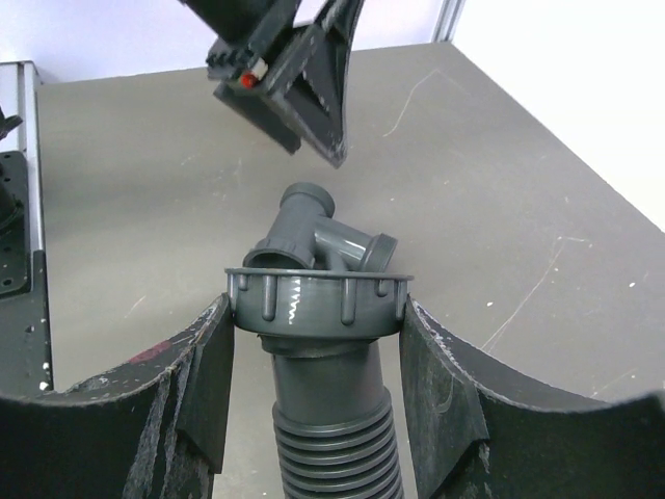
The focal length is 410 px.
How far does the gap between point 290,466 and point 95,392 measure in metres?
0.088

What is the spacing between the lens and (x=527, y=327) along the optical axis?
1.360ft

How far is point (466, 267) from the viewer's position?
452 millimetres

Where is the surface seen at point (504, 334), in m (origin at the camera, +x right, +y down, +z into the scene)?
(0.173, 0.082, 0.407)

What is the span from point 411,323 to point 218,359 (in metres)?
0.056

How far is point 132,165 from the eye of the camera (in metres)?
0.485

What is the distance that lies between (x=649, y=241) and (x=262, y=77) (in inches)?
20.96

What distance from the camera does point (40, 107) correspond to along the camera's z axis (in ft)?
1.733

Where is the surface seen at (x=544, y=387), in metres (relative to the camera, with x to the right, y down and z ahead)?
(0.041, 0.026, 0.078)

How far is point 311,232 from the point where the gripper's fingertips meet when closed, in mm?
248

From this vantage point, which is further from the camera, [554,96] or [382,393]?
[554,96]

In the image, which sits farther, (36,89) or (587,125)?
(587,125)

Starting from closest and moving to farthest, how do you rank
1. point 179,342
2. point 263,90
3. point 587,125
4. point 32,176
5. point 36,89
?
1. point 179,342
2. point 263,90
3. point 32,176
4. point 36,89
5. point 587,125

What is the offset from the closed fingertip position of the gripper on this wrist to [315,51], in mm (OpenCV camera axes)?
(-7, -144, 100)

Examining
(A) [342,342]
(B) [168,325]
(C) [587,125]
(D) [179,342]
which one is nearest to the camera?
(D) [179,342]

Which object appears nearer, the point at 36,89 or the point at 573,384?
the point at 573,384

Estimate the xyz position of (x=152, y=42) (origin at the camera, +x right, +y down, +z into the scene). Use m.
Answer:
(-0.273, -0.319, 0.610)

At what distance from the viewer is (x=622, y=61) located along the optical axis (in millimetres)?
546

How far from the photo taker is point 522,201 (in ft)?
1.747

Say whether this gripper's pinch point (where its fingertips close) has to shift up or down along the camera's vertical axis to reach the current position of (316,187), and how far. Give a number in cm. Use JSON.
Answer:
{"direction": "up", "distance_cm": 8.8}

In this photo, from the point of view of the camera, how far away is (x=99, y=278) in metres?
0.389

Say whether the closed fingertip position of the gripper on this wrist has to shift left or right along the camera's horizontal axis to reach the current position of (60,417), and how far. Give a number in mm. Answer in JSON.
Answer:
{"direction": "left", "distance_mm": 25}

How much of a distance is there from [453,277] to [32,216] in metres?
0.450

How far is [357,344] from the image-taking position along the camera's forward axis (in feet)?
0.436

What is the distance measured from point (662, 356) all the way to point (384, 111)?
1.509 ft

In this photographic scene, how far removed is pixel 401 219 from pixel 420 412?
1.274 feet

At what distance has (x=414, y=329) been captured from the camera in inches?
4.65
